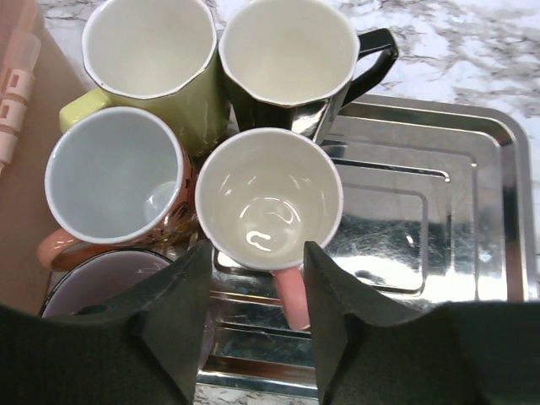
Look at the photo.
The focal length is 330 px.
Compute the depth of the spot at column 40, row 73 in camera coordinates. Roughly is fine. About 209 mm
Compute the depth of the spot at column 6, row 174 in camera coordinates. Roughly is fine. About 188 mm
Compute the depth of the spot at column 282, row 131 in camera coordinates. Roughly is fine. About 193 mm
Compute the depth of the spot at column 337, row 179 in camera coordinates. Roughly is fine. About 184 mm
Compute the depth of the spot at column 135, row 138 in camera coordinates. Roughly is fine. About 208 mm
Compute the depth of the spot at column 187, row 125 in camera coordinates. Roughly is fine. About 223 mm
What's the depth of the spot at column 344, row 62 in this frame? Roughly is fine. About 196 mm
